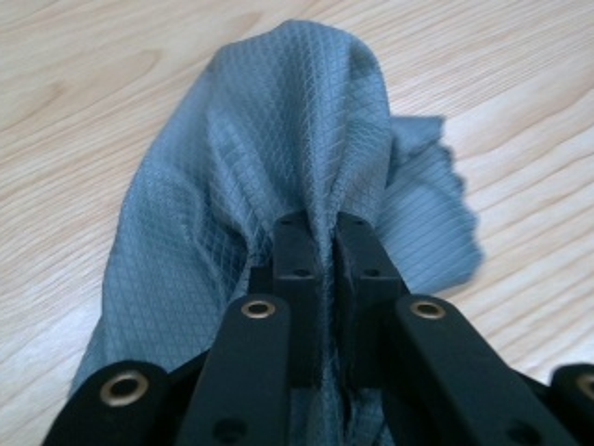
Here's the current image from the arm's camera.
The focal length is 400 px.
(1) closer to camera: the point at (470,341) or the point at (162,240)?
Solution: The point at (470,341).
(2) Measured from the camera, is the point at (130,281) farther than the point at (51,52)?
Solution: No.
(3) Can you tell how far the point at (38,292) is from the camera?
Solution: Approximately 12.0 cm.
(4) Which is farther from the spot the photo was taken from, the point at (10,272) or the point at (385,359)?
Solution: The point at (10,272).
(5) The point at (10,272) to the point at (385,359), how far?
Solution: Approximately 11.7 cm.
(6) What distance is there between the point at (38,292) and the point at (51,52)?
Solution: Approximately 11.1 cm.
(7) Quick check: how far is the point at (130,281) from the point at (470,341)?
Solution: Approximately 8.1 cm.
